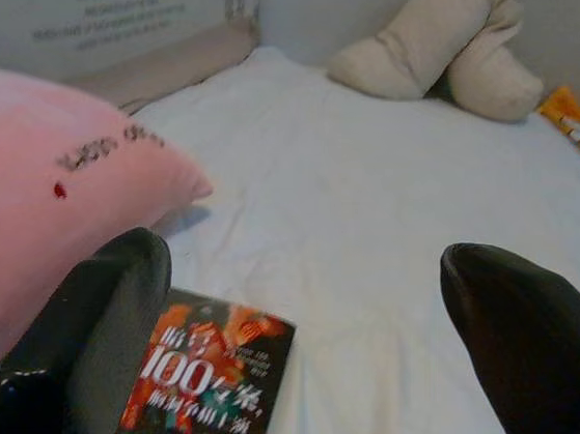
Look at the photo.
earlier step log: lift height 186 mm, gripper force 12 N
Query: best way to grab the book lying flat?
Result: pinch it by opposite edges
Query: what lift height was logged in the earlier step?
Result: 186 mm
Query: I'm trying to tell which is farther from the camera, the point at [351, 415] or the point at [227, 87]. Use a full sentence.
Result: Seen from the camera, of the point at [351, 415] and the point at [227, 87] the further one is the point at [227, 87].
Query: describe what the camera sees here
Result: Two dark gripper fingers are over a white sheet, with a pink cushion and a black and red book on the left, beige cushions at the back and a bit of an orange item at the right edge.
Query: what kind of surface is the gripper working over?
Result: a bed with a white sheet
